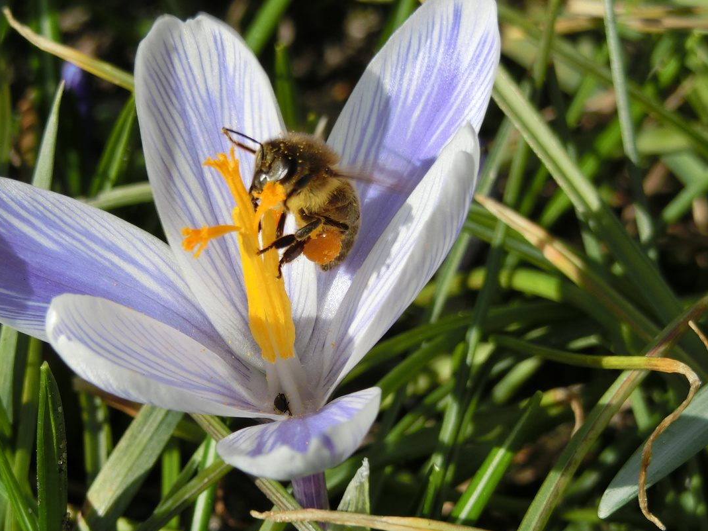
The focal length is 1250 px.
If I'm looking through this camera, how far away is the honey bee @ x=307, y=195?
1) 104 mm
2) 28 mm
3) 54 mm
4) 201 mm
1) 104 mm
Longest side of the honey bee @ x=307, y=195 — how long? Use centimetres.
1.5 cm.
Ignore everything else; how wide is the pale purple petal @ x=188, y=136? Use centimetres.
1.2 cm.
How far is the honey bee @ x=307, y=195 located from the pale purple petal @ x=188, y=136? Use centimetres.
1.4 cm.
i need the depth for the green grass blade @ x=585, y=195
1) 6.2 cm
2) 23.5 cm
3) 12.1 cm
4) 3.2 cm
3) 12.1 cm
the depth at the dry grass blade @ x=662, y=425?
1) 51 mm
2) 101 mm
2) 101 mm
